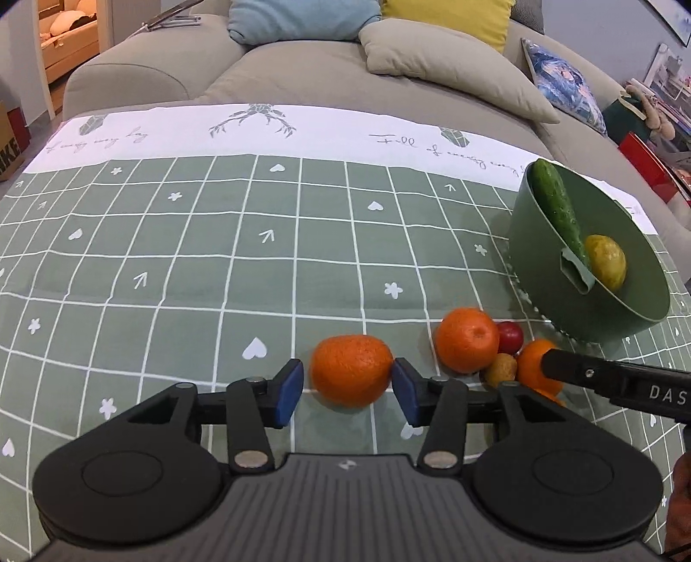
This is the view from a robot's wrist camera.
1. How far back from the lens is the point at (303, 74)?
~49.6 cm
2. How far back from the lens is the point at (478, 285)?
~25.3 cm
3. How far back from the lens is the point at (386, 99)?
~47.2 cm
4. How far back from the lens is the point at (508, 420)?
~7.1 cm
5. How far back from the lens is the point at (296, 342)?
~20.0 cm
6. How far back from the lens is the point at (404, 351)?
~20.9 cm
